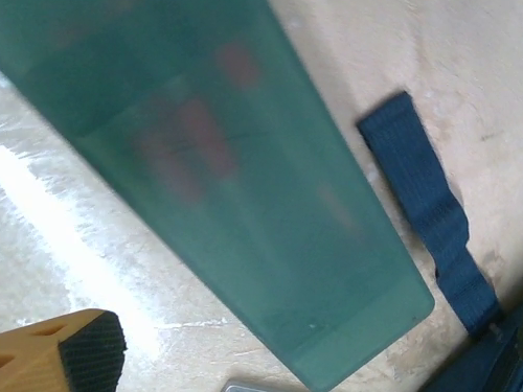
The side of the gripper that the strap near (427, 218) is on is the right.
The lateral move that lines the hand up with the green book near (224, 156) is 3.4 centimetres to the left.
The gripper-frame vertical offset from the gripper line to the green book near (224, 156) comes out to 1.6 centimetres up.
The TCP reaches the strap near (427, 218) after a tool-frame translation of 4.9 centimetres to the right, 2.9 centimetres down and 9.3 centimetres forward.
